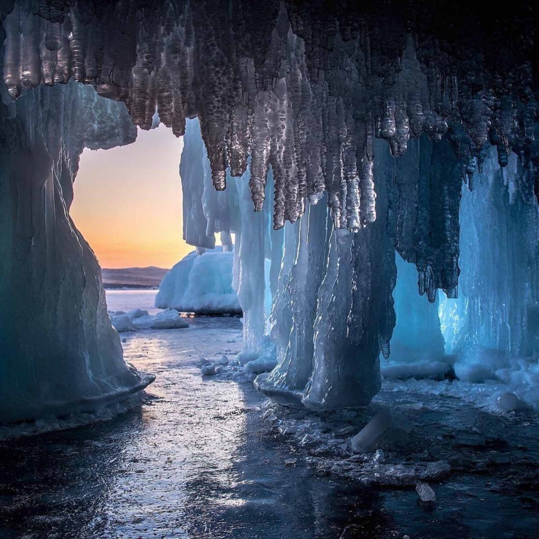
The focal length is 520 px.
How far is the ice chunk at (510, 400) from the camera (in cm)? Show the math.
Edge pixels: (495, 403), (525, 403)
Real size ≈ 36.3 cm
Apparent size = 525 − 495 = 30 px
Distance from the camera = focal length × real size / apparent size = 520 × 36.3 / 30 = 629.2 cm
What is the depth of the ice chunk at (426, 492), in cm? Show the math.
Edge pixels: (416, 492), (435, 492)
Real size ≈ 12.3 cm
Apparent size = 435 − 416 = 19 px
Distance from the camera = focal length × real size / apparent size = 520 × 12.3 / 19 = 336.6 cm
